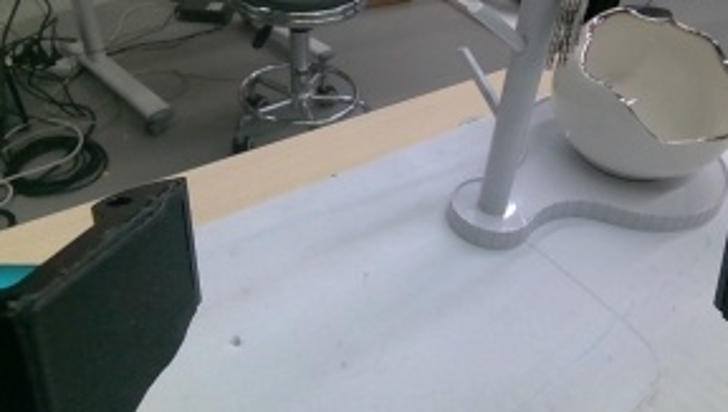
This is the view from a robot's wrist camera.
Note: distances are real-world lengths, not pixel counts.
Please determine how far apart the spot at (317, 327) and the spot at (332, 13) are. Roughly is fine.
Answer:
0.97 m
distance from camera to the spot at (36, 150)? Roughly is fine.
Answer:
The depth is 1.41 m.
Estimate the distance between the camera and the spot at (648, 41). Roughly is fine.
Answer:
Its depth is about 0.40 m.
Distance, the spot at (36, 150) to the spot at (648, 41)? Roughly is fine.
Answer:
Estimated: 1.45 m.
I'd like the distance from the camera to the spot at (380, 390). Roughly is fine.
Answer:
Approximately 0.28 m.
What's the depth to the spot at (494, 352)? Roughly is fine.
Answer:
0.30 m.
